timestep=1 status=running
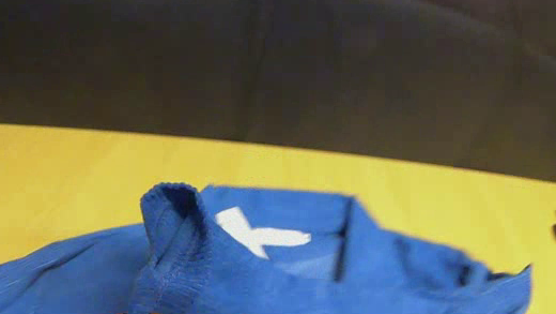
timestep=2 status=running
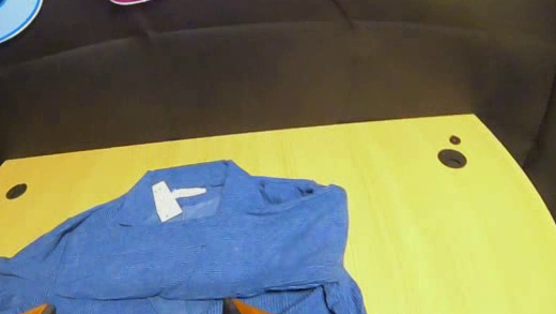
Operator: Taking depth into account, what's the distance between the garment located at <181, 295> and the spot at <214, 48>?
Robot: It's about 445 mm.
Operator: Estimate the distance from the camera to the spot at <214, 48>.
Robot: Somewhere near 565 mm.
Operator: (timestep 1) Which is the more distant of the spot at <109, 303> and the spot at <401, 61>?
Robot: The spot at <401, 61> is further.
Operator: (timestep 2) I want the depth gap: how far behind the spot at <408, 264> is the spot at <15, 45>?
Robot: Roughly 82 mm farther from the camera.
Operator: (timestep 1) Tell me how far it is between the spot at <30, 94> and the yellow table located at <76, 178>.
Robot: I get 195 mm.
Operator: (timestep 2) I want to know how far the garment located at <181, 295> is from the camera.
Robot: Somewhere near 368 mm.
